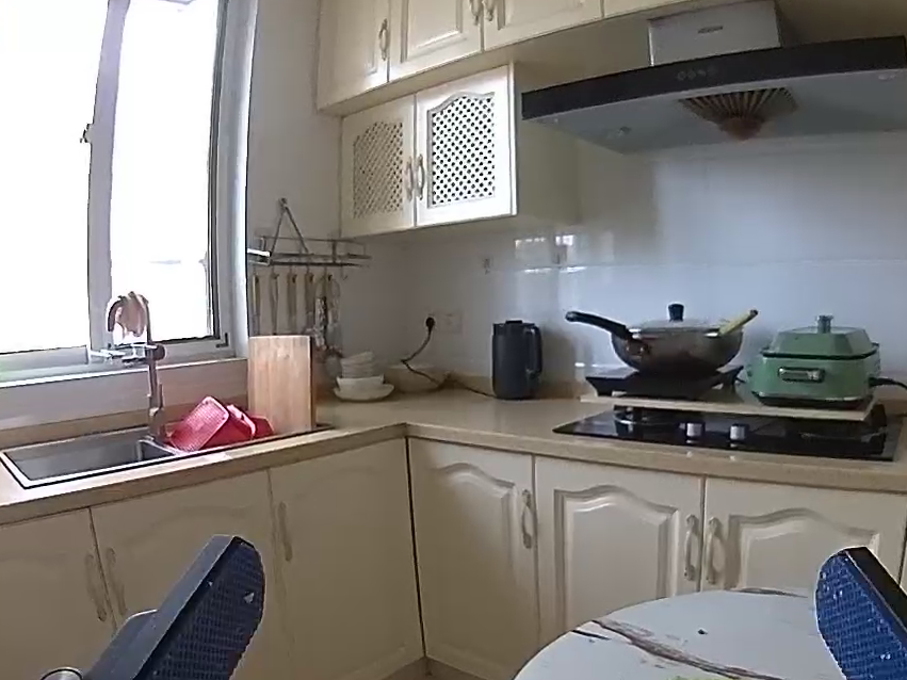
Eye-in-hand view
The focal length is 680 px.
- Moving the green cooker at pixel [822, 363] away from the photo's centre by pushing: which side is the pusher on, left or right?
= left
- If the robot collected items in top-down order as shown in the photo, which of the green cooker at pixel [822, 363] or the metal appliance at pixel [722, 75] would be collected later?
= the green cooker
